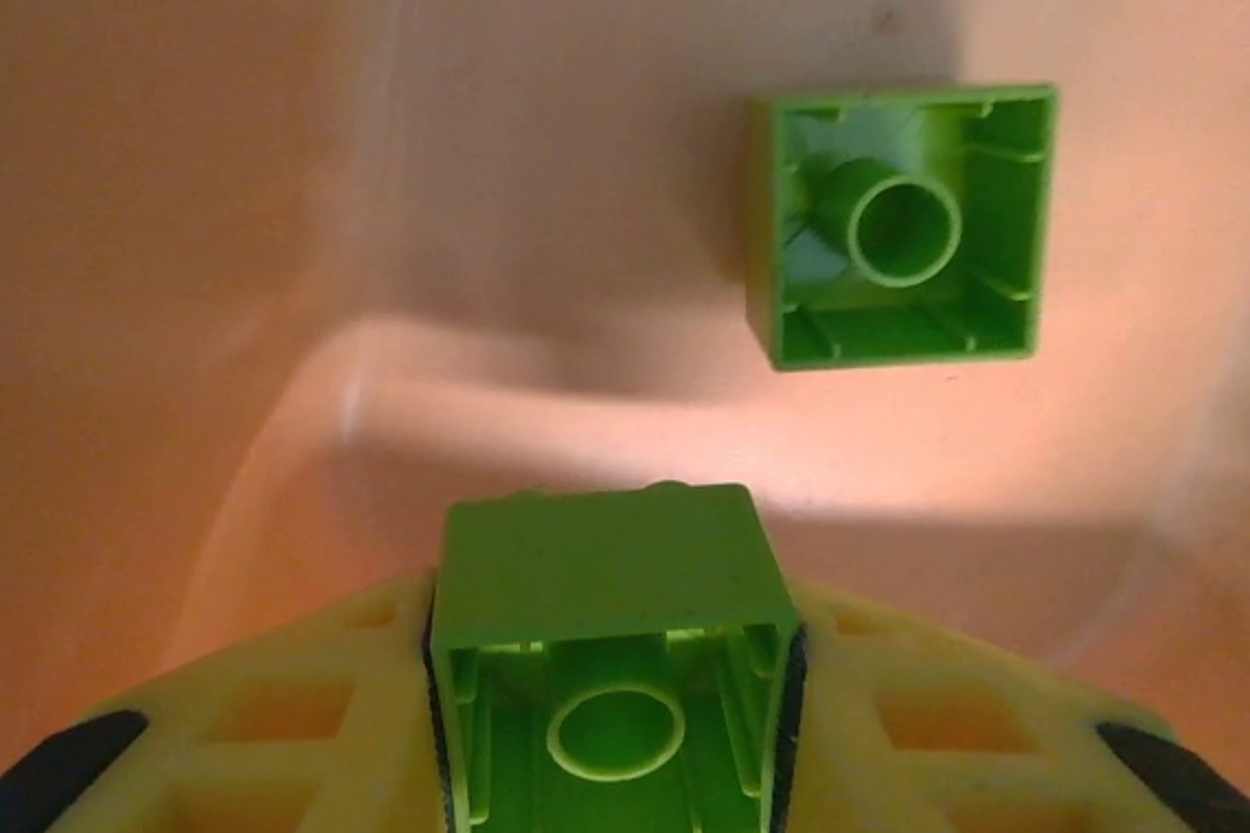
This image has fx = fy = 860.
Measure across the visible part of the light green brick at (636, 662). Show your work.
Real size ≈ 2.9 cm
Edge pixels: (433, 662), (790, 662)
Size in the image = 790 - 433 = 357 px
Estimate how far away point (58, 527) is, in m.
0.075
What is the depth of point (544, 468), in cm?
12.9
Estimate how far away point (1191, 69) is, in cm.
11.5
